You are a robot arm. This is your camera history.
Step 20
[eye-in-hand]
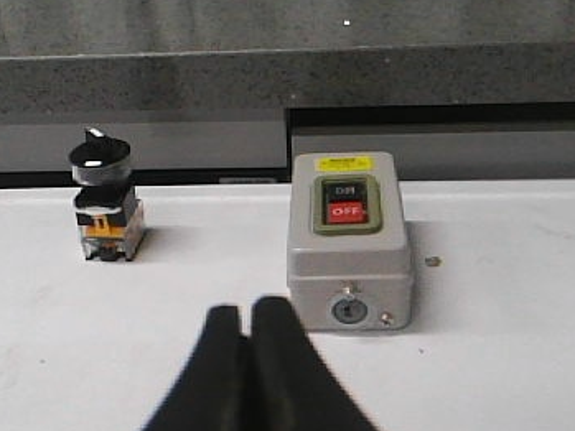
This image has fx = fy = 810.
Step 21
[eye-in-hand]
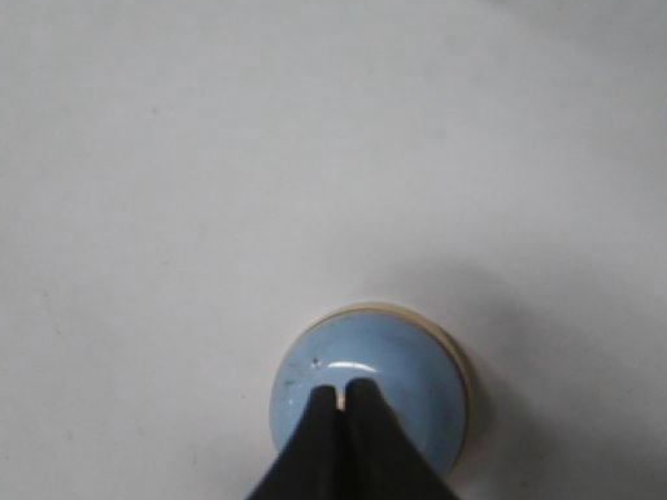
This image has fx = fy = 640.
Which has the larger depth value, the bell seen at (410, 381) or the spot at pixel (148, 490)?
The spot at pixel (148, 490), it's more distant.
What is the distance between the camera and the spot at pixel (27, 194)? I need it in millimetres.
It's about 236 mm away.
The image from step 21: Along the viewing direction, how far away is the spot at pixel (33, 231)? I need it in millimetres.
Maybe 235 mm.
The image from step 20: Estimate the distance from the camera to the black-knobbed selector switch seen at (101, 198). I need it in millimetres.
The black-knobbed selector switch seen at (101, 198) sits about 447 mm away.
